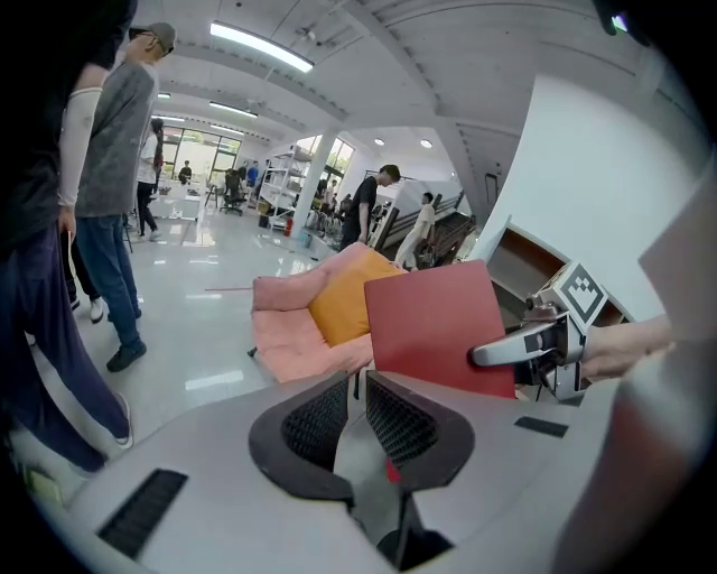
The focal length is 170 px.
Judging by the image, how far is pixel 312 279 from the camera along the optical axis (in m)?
0.95

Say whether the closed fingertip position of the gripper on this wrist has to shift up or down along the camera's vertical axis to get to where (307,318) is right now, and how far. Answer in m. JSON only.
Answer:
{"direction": "down", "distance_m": 0.114}

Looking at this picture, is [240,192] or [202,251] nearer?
[202,251]

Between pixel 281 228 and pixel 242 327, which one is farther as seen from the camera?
pixel 281 228

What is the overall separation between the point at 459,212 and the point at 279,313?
7.97 metres

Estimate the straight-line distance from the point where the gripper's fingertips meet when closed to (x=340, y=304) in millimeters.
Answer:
730

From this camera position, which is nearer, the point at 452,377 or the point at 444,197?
the point at 452,377

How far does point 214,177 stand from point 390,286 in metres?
6.42

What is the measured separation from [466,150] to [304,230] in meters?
3.57

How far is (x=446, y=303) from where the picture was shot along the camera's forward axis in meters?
0.20

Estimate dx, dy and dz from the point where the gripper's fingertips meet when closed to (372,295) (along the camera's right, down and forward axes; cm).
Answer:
(1.2, -4.4, 11.9)

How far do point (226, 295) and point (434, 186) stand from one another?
5.82m

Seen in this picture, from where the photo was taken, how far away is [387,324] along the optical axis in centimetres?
21.5

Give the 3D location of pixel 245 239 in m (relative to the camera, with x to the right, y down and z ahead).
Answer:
(-2.023, -0.888, 2.673)

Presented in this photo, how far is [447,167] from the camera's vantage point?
189.88 inches

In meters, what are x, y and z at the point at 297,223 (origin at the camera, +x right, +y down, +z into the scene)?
(-1.394, -1.496, 3.644)

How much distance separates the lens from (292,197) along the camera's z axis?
366.4cm

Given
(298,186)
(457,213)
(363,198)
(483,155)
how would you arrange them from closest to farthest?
(363,198) < (483,155) < (298,186) < (457,213)

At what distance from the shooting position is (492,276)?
68.2 centimetres

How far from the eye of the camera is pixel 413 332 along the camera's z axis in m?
0.20

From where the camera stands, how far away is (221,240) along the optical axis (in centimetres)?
226.6

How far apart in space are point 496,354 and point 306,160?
463.8 centimetres

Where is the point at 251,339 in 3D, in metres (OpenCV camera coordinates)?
(-0.805, 0.386, 1.131)

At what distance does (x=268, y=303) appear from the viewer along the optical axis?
781 millimetres

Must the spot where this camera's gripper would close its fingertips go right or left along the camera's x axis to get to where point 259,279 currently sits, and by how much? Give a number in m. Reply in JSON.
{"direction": "left", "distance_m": 0.492}

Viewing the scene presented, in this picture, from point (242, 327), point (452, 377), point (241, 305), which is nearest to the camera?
point (452, 377)

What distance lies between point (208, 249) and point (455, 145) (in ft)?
13.20
